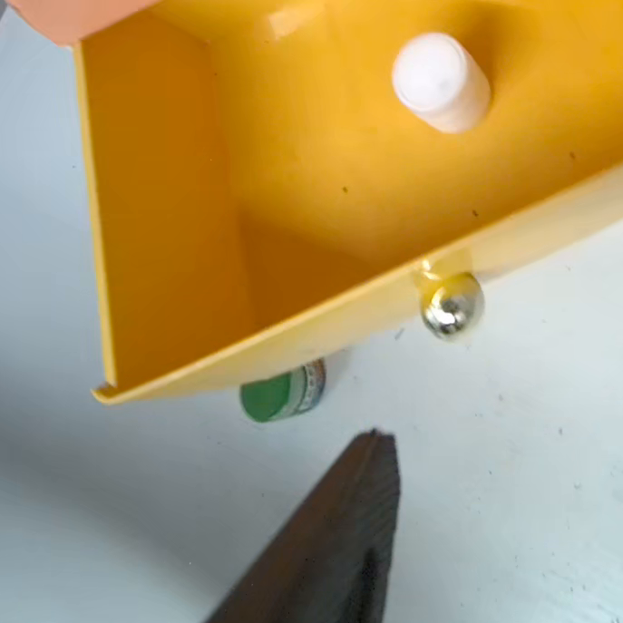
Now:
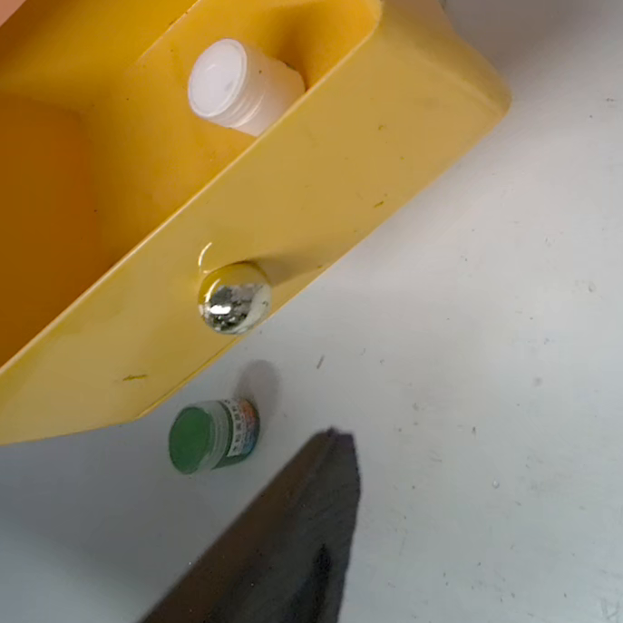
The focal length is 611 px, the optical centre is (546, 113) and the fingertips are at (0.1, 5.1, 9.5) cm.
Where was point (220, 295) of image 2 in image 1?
[448, 303]
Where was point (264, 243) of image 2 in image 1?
[482, 259]
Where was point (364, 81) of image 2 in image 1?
out of view
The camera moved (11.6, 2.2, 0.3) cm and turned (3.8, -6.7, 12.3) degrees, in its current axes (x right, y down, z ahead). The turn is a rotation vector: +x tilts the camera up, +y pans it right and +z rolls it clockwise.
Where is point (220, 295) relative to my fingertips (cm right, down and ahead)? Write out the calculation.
In image 1: (448, 303)
Lens distortion: small
With the camera's turn undone = (448, 303) rotated by (-3.8, 6.7, -12.3) degrees = (566, 356)
Shift in x = 566 - 220 = 346 px
Pixels from centre = 566 - 546 = 20 px
Depth = (focal length × move right - pixels from centre × move ahead) / shift = (611 × 11.6 - 20 × 0.3) / 346 = (7087.6 - 6) / 346 = 7081.6 / 346 = 20.5 cm
Right of the camera ≈ -11.0 cm
Down from the camera ≈ 5.7 cm
Offset = (right, down, depth) - fingertips = (-11.0, 5.7, 20.5) - (0.1, 5.1, 9.5) = (-11.1, 0.6, 11.0) cm
Between the fingers? no
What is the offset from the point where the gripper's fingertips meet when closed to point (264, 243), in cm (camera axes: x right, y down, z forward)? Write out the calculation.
In image 1: (482, 259)
Lens distortion: small
With the camera's turn undone = (482, 259) rotated by (-3.8, 6.7, -12.3) degrees = (590, 305)
Shift in x = 590 - 264 = 326 px
Pixels from centre = 590 - 546 = 44 px
Depth = (focal length × move right - pixels from centre × move ahead) / shift = (611 × 11.6 - 44 × 0.3) / 326 = (7087.6 - 13.2) / 326 = 7074.4 / 326 = 21.7 cm
Right of the camera ≈ -10.1 cm
Down from the camera ≈ 4.3 cm
Offset = (right, down, depth) - fingertips = (-10.1, 4.3, 21.7) - (0.1, 5.1, 9.5) = (-10.2, -0.8, 12.2) cm
Between the fingers? no
